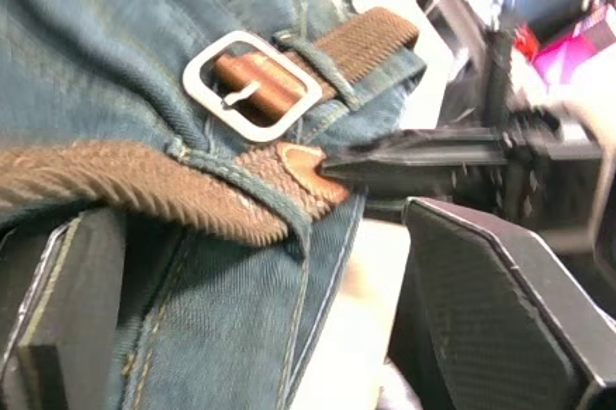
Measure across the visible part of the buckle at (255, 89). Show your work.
True span: about 3.9 cm
Opposite edges: (203, 50), (296, 121)
Apparent span = sqrt((296 - 203)^2 + (121 - 50)^2) = 117 px
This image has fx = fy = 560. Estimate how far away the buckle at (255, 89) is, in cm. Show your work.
Depth = focal length * true span / apparent span = 560 * 3.9 / 117 = 18.7 cm
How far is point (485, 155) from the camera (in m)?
0.20
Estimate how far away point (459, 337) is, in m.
0.08
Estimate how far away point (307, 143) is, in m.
0.19
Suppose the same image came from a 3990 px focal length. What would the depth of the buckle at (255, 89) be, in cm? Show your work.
Depth = focal length * true span / apparent span = 3990 * 3.9 / 117 = 133.0 cm
